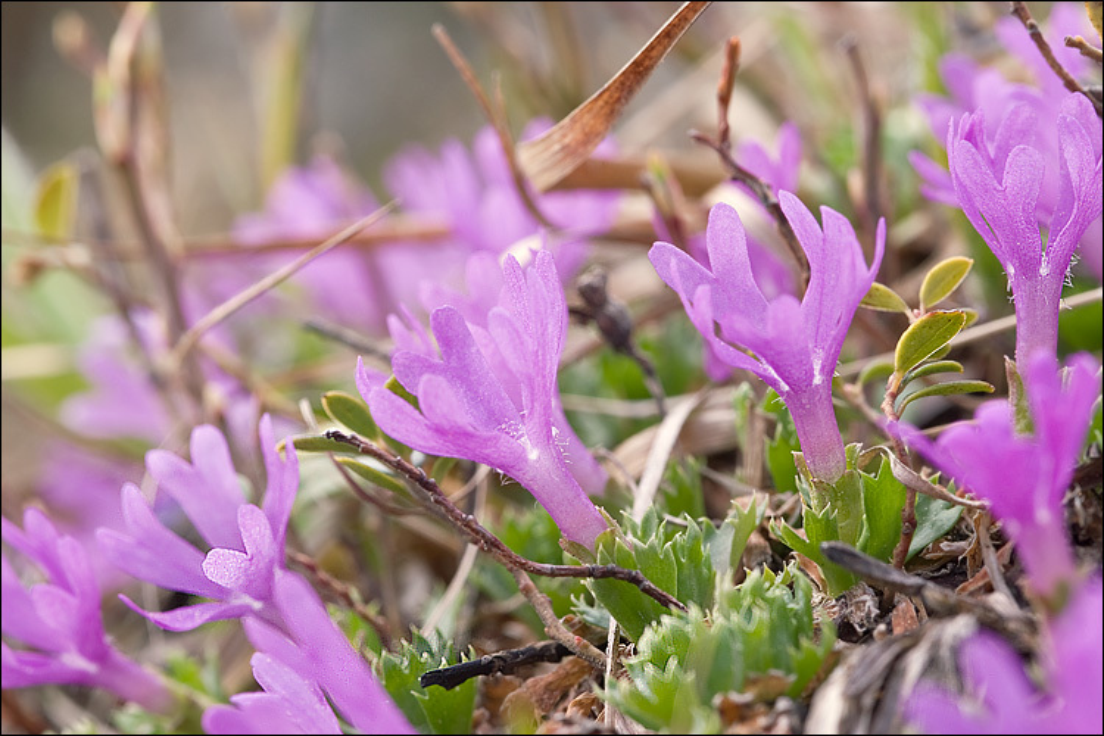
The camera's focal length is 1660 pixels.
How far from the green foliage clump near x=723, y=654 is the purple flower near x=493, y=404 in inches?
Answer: Just about 1.1 inches.
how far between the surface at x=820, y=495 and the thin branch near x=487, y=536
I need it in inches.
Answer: 1.1 inches or so.
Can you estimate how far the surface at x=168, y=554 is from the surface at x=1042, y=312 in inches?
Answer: Just about 3.0 inches.
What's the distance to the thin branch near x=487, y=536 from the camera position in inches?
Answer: 5.3 inches, roughly.
